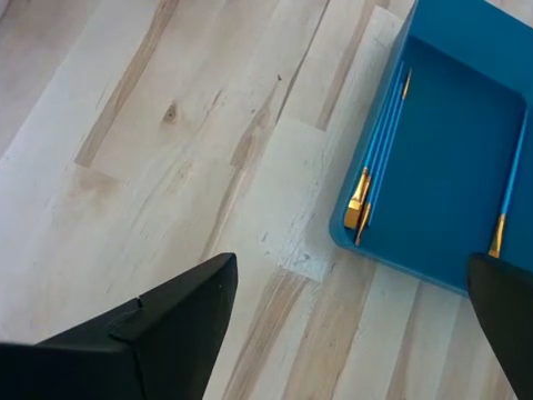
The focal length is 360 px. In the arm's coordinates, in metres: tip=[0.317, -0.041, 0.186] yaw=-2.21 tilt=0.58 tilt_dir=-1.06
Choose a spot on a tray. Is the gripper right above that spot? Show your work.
Tray: at (462, 146)
Going straight down, the gripper lands at: (273, 267)
Offset right in the image ≈ 0.191 m
Offset up in the image ≈ 0.120 m
Image right, in the arm's axes = (cos(yaw), sin(yaw)) = (cos(-2.21), sin(-2.21)) = (-0.597, -0.803)
Image up, in the arm's axes = (-sin(yaw), cos(yaw)) = (0.803, -0.597)
Move = offset right · image right + offset up · image up = 0.191 · (-0.597, -0.803) + 0.120 · (0.803, -0.597) = (-0.018, -0.225) m
Target = tip + move = (0.317, -0.041) + (-0.018, -0.225) = (0.299, -0.266) m
Distance to move = √((-0.018)² + (-0.225)²) = 0.226 m
Lined up (within 0.02 m)? 0.226 ≥ 0.02, so no
